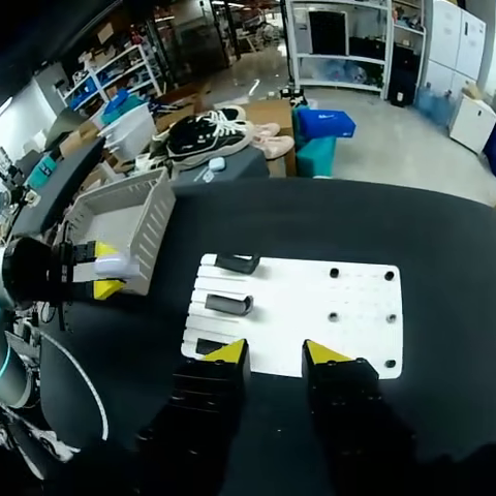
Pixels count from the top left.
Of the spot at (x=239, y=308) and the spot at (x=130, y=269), the spot at (x=130, y=269) is higher.
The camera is 0.287 metres above the tabletop.
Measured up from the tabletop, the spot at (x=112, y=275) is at 0.140 metres.
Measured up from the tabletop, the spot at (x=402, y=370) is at 0.000 metres.
